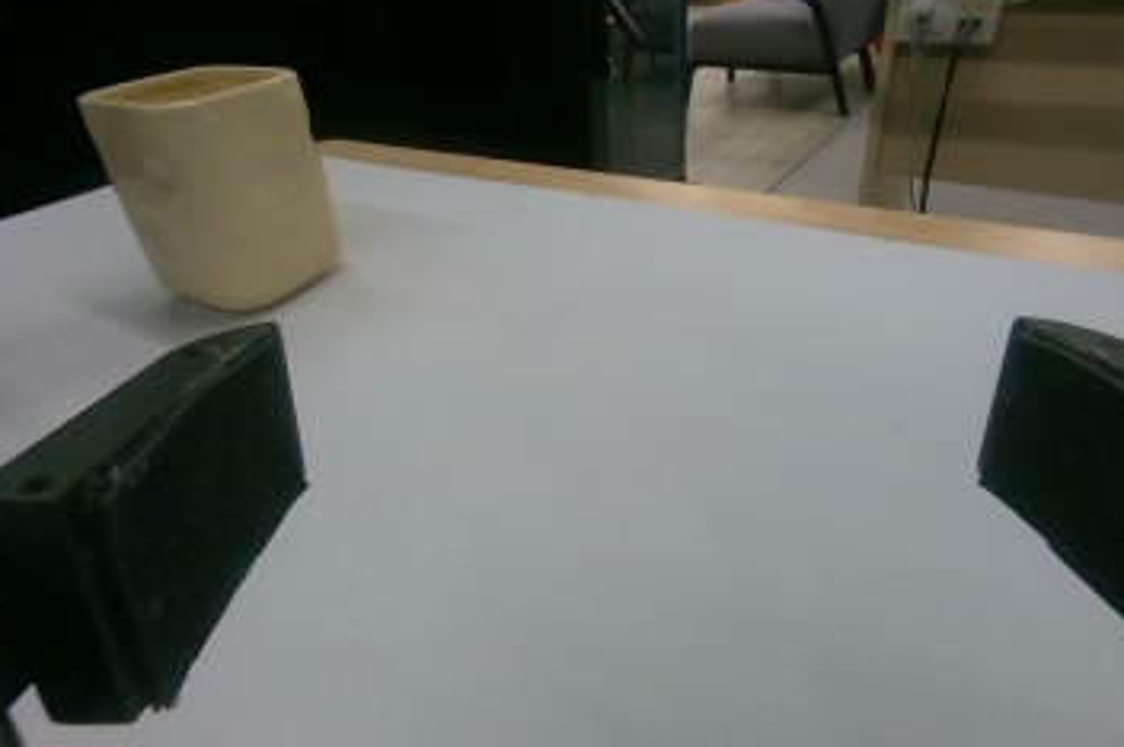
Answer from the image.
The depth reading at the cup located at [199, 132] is 31.8 cm.
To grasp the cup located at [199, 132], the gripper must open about 10.2 cm.
